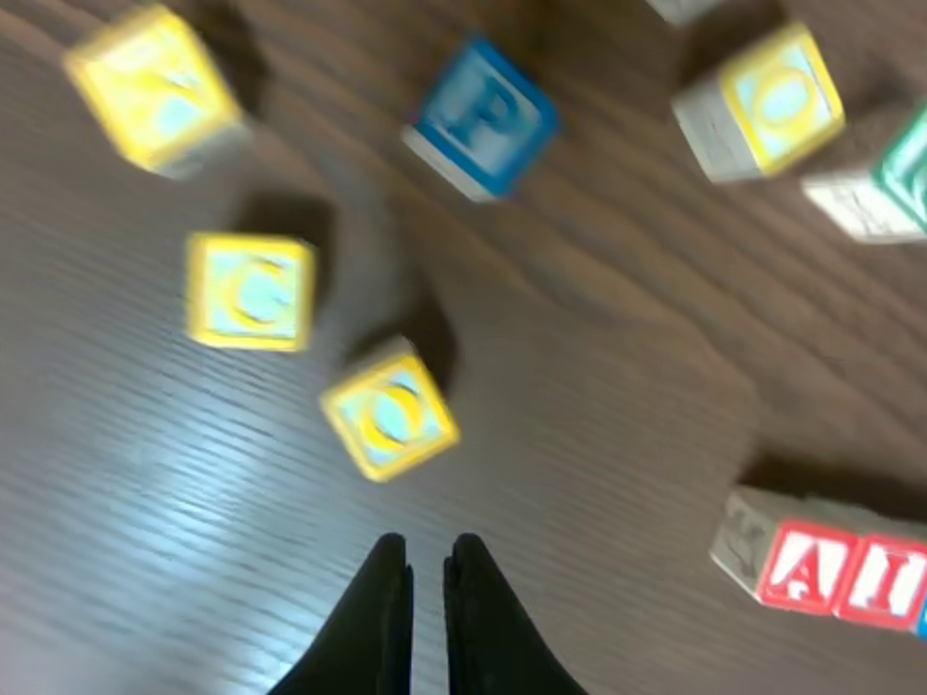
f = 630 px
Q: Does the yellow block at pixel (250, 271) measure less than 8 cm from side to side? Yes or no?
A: Yes.
